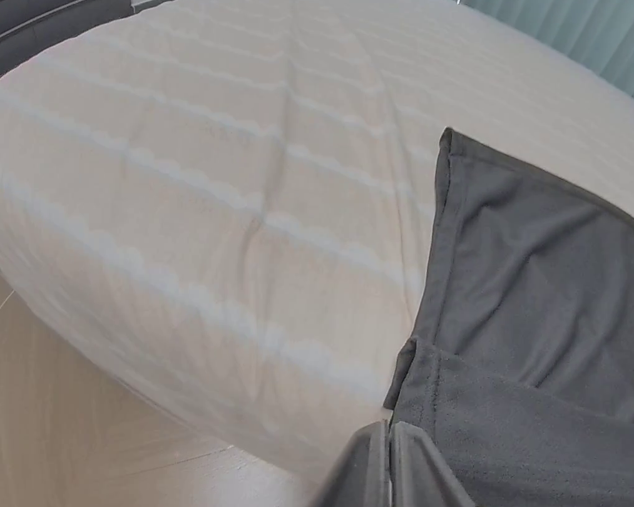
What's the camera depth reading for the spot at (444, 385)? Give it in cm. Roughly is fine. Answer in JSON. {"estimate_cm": 16}
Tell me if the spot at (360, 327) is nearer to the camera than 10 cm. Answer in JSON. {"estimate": false}
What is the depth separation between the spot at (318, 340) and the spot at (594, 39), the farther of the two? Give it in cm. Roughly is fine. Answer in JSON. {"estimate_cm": 79}
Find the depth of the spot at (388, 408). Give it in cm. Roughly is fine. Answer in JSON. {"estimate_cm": 17}
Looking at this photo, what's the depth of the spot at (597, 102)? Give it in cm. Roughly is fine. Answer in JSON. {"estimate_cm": 58}
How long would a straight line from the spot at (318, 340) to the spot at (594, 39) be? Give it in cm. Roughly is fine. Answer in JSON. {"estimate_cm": 180}
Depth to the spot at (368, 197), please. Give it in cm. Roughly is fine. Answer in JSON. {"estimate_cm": 26}
